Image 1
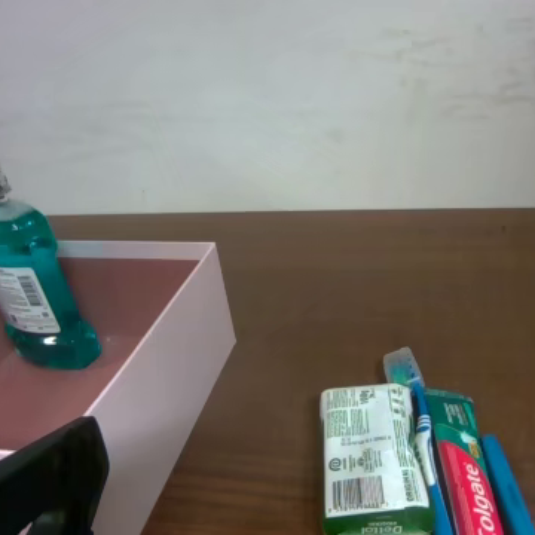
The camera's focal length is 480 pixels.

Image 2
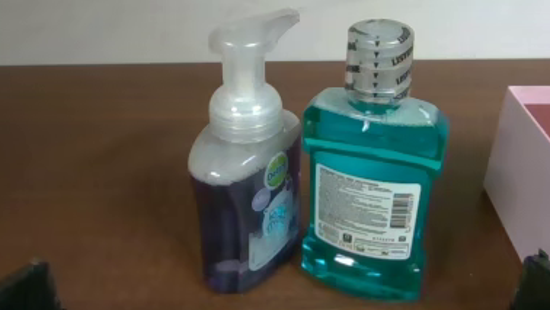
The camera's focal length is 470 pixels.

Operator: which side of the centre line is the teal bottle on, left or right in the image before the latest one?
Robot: left
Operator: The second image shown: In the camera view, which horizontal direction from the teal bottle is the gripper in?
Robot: left
